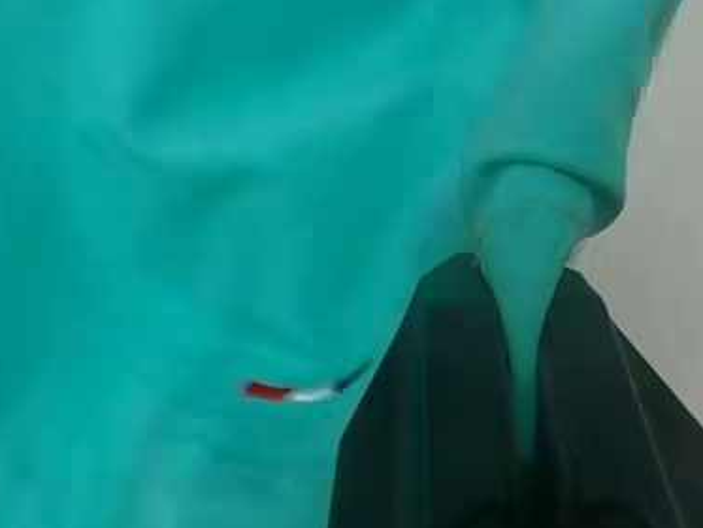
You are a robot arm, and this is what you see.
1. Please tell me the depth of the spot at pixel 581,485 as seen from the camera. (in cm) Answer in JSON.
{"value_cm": 5.9}
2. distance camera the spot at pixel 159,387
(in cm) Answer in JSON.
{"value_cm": 16.3}
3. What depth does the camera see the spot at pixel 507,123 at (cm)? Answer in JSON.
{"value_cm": 9.0}
